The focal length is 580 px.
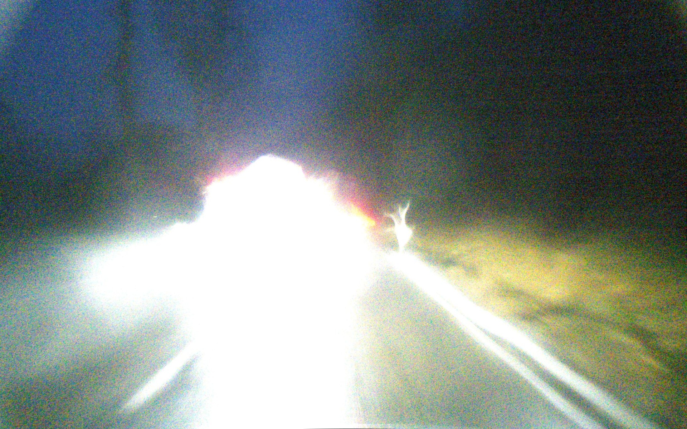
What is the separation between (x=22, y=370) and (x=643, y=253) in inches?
335

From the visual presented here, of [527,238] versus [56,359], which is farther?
[527,238]

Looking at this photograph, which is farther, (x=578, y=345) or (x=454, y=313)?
(x=454, y=313)

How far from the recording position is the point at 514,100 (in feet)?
112

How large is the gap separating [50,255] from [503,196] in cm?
1506

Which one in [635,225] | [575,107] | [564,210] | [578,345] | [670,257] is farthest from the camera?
[575,107]

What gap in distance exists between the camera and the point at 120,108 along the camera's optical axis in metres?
23.0

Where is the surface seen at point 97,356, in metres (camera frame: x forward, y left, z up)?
(6.16, 2.68, -1.48)

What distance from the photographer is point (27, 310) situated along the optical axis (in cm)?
867

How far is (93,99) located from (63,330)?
1780cm

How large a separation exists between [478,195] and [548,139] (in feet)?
14.3

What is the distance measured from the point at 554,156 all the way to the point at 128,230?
57.6 feet

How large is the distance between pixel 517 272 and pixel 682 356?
20.0 ft

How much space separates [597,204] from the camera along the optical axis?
40.9 feet

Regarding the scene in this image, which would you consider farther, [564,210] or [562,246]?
[564,210]

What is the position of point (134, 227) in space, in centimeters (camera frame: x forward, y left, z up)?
(2522, 939, -69)

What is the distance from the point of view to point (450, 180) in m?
31.3

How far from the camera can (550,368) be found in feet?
19.3

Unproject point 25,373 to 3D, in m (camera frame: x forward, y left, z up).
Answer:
(5.40, 3.02, -1.45)

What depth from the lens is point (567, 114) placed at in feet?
74.3

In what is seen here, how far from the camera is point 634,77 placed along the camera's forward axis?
2090cm

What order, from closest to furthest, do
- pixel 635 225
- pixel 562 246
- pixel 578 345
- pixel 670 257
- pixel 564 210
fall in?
pixel 578 345 < pixel 670 257 < pixel 635 225 < pixel 562 246 < pixel 564 210

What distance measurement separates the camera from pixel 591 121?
826 inches
